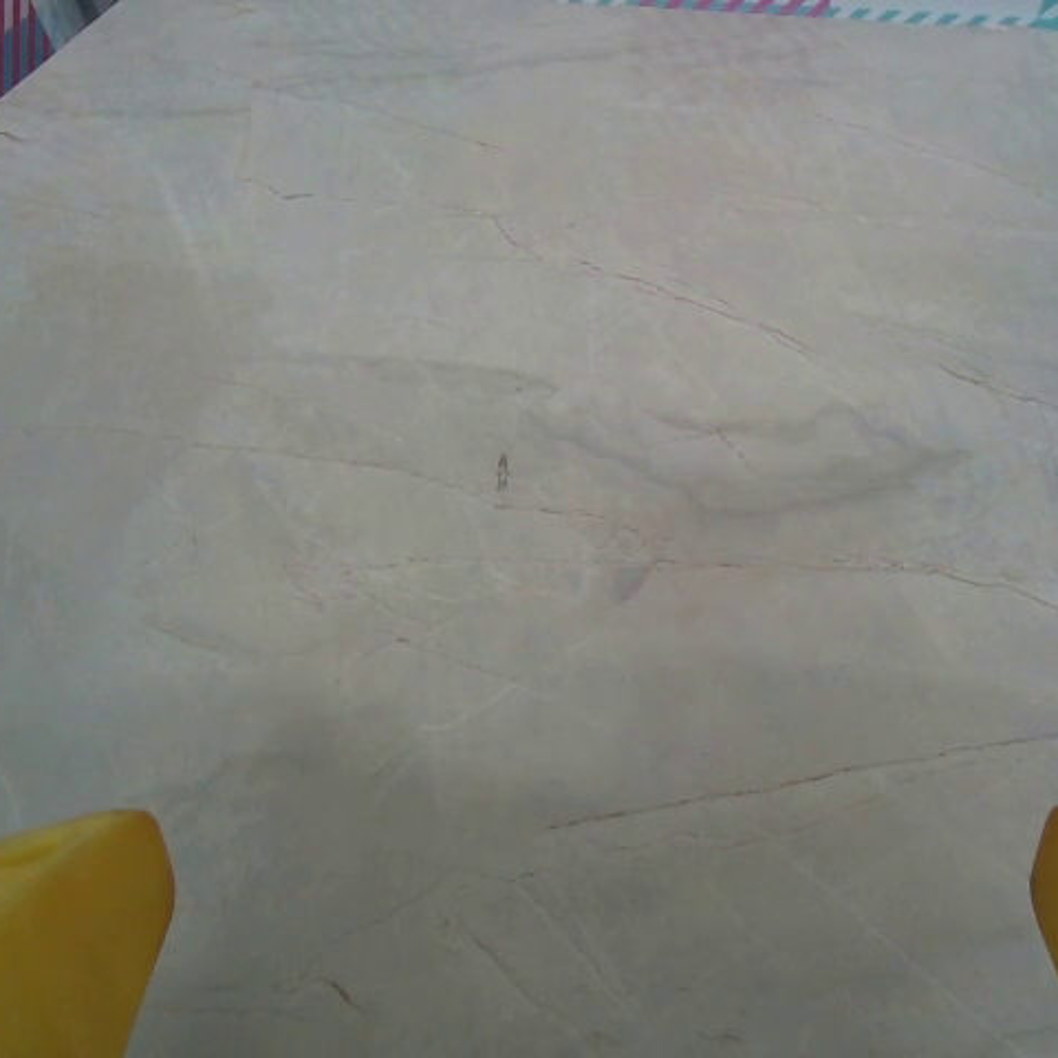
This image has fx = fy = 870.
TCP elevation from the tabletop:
5.3 cm
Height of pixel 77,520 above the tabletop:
0.0 cm
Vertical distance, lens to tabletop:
14.8 cm
